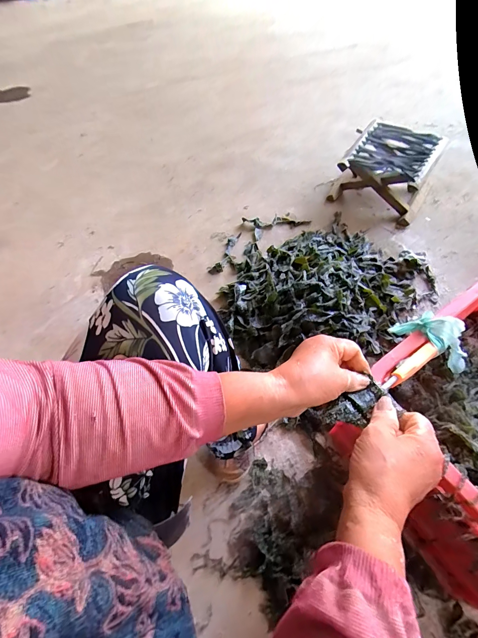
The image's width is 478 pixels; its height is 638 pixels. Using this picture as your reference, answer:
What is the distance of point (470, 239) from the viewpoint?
33.58 inches

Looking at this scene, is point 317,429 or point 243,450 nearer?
point 243,450

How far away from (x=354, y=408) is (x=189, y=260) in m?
0.661

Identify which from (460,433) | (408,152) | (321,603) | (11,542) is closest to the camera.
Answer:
(11,542)

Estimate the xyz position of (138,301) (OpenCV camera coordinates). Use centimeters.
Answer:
(-9.2, -1.6, 27.4)

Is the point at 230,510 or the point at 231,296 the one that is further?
the point at 231,296

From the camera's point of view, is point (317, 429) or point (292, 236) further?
point (292, 236)

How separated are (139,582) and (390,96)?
1.688 m

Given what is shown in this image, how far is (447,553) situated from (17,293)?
110.8 cm

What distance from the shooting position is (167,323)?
0.925 ft

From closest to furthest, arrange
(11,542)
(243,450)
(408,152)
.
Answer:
(11,542), (243,450), (408,152)

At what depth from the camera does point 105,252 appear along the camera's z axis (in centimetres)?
89.1

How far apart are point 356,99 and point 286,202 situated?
716mm

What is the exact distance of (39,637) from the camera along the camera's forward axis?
0.432 ft

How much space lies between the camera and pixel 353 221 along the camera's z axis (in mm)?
908

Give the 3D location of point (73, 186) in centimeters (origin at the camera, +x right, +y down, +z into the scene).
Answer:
(-63.3, -50.8, 114.8)

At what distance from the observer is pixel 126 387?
0.761ft

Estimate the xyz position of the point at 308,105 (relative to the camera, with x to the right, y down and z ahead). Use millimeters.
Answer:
(292, -898, 1261)

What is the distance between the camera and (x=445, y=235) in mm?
863

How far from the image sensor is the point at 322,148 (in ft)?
3.597

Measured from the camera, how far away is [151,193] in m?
1.066

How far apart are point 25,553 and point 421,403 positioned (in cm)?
46.1

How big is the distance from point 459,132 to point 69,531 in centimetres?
157.6
